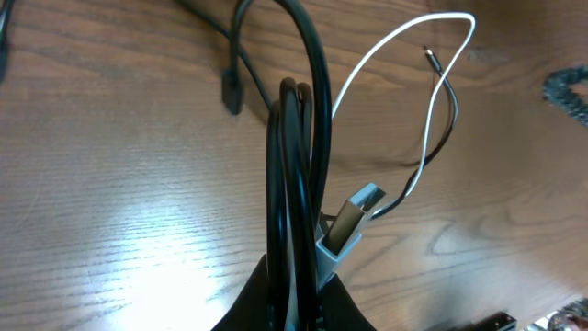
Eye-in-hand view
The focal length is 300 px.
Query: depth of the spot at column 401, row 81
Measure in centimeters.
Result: about 32.8 cm
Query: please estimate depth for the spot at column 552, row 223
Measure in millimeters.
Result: about 550 mm
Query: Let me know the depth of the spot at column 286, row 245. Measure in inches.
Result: about 2.8 in
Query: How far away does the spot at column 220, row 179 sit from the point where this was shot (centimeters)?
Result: about 26.2 cm
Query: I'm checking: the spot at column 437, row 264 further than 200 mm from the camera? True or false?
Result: true
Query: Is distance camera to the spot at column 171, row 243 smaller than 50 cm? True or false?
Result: true
